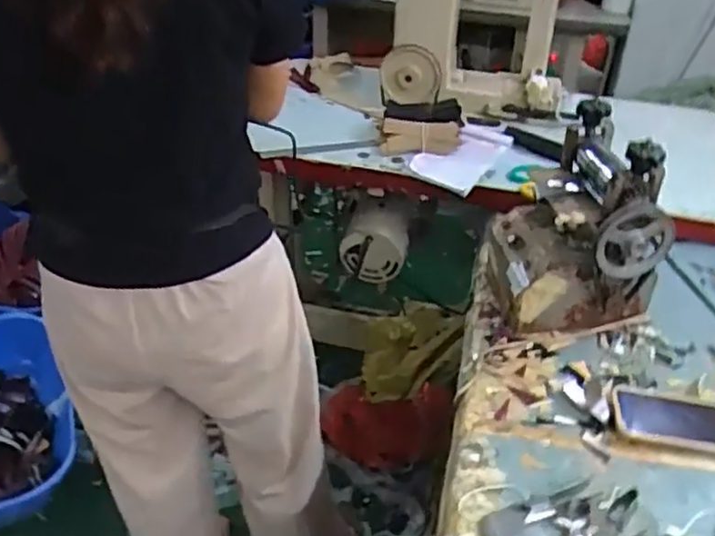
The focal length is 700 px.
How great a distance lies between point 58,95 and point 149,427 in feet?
1.808

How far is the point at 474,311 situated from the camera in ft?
3.451

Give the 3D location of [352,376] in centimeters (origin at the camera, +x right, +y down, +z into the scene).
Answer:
(-1.2, 27.6, 178.8)

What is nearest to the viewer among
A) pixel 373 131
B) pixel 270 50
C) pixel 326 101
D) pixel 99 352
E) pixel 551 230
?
pixel 270 50

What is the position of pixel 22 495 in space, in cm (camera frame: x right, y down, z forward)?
(-65.3, 44.4, 139.3)

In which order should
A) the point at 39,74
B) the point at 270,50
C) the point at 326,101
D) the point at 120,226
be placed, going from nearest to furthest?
the point at 39,74
the point at 270,50
the point at 120,226
the point at 326,101

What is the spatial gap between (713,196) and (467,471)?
0.900 meters

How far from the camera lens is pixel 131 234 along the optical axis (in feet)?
2.493

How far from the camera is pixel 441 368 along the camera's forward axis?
1.519m

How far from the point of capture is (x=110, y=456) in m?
1.034

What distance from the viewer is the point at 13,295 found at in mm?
1881

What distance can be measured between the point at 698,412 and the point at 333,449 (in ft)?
3.268

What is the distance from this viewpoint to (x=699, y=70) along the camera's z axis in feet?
5.850

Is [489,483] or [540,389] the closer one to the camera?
[489,483]

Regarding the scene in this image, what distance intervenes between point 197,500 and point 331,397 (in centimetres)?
61.4

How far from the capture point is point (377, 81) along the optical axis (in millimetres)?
1418

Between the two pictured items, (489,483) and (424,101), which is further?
(424,101)

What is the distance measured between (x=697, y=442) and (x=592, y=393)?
131mm

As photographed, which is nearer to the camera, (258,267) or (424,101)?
(258,267)

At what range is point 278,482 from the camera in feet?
3.765

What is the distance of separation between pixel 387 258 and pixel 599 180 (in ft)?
1.643

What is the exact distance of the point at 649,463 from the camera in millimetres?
817

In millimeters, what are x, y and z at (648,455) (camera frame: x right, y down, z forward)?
(345, 223, 827)
